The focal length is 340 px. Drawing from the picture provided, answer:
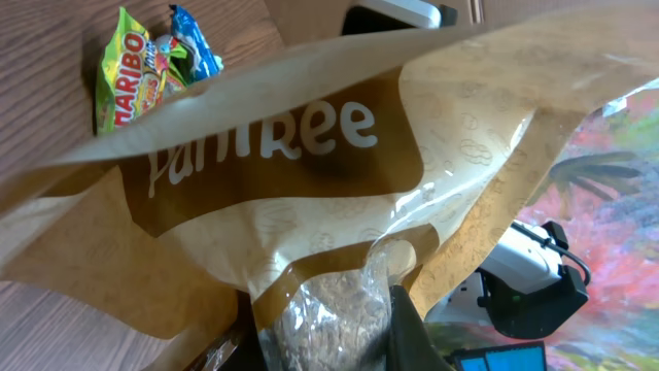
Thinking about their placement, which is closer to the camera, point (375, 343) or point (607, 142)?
point (375, 343)

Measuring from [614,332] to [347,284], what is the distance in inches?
72.75

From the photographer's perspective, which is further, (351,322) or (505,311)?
(505,311)

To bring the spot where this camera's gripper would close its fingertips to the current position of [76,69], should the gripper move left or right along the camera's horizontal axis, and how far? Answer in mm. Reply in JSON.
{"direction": "left", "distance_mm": 279}

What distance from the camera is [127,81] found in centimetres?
37.2

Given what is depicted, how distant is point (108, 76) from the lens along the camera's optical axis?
36.1 centimetres

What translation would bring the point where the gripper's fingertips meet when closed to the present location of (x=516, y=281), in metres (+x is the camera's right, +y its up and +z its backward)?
(0.199, -0.068, -0.259)

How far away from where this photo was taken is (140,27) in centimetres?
36.7

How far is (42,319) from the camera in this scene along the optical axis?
29.9 centimetres

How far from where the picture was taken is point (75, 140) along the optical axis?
35.1 cm

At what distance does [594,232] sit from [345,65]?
1347 mm

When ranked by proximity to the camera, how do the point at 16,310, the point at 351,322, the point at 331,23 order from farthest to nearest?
1. the point at 331,23
2. the point at 16,310
3. the point at 351,322

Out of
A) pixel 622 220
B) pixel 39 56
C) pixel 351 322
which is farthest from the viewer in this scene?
pixel 622 220

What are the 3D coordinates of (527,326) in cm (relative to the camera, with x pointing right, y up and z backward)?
(21.7, -15.3, -36.4)

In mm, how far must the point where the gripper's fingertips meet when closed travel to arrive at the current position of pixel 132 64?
393

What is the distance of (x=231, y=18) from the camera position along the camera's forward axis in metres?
0.645

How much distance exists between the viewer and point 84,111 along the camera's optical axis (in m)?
0.365

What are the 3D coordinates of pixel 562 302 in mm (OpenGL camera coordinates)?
(236, -118, -336)

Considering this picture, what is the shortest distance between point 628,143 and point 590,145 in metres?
0.086

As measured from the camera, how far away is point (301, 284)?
6.1 cm

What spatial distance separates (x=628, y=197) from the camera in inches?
38.70

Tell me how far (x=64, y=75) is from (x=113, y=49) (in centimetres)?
5.8

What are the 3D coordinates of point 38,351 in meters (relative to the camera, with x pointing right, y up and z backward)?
(-0.258, -0.146, -0.293)

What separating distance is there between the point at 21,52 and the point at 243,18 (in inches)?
17.26

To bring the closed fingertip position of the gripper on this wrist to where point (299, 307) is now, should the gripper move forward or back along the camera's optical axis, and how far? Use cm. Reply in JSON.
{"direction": "back", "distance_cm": 3.6}

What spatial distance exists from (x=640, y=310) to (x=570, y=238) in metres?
0.495

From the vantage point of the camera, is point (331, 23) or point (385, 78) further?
point (331, 23)
